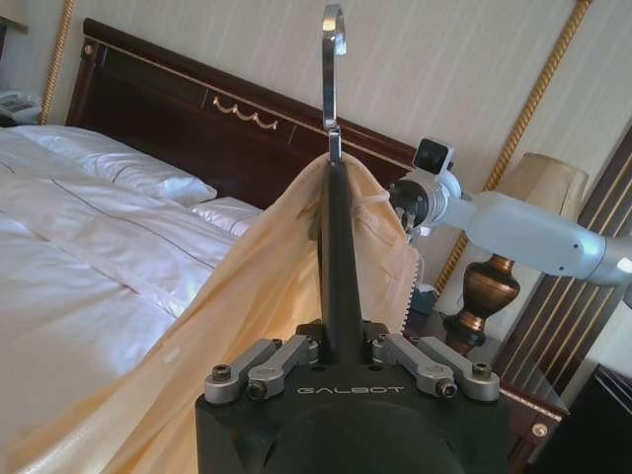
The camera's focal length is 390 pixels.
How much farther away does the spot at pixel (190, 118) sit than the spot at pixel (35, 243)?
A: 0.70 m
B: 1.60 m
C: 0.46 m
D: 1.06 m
D
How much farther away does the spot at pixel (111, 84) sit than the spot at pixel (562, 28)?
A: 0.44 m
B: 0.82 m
A
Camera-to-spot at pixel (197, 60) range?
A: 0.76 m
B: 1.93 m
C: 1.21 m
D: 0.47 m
B
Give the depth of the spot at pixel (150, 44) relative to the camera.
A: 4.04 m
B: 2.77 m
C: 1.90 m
C
